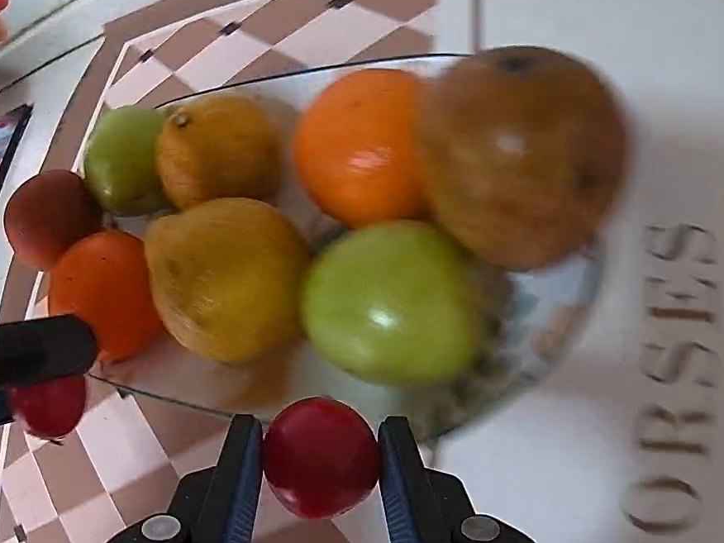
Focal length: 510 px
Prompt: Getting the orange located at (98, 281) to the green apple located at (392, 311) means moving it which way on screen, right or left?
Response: Right.

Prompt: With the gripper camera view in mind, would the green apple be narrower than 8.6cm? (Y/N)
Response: Y.

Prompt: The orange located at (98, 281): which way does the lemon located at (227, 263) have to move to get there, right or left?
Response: Left.

